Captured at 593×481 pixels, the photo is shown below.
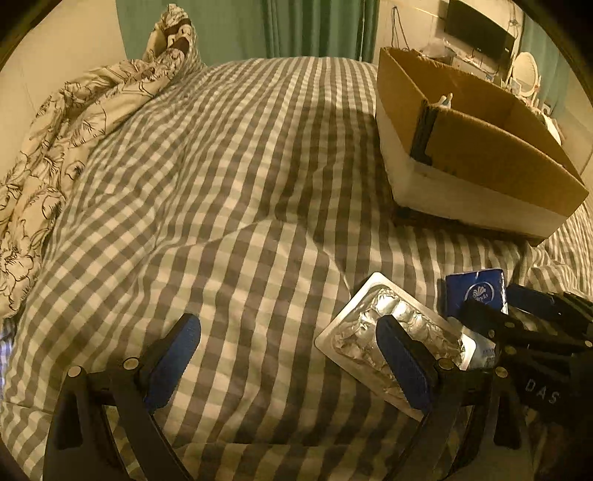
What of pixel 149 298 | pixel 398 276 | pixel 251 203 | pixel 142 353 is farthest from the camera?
pixel 251 203

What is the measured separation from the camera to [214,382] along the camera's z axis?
10.4cm

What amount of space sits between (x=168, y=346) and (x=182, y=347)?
0.01m

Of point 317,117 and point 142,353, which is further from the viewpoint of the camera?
point 317,117

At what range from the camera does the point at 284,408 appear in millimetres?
104

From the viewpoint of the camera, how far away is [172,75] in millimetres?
261

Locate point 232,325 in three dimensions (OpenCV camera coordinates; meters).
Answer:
(-0.033, 0.043, 0.123)

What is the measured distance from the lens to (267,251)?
5.92 inches

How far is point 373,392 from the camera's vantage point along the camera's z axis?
105mm

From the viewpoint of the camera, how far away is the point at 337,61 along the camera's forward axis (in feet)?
1.23

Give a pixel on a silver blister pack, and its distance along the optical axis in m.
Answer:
[358, 336], 0.119 m

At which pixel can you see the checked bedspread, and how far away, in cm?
(222, 184), 18.3 cm

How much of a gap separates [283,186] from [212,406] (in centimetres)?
16.9

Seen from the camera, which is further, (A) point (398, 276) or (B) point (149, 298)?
(A) point (398, 276)

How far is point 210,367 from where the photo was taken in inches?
4.23

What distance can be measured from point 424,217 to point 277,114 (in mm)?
201

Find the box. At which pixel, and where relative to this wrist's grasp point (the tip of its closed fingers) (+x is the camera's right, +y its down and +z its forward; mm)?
(474, 147), offset (106, -93, -42)

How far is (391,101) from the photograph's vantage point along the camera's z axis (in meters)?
0.13

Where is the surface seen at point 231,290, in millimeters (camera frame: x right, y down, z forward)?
(-36, 25, 134)

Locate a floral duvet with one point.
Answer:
(62,122)

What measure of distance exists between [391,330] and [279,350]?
0.209 feet
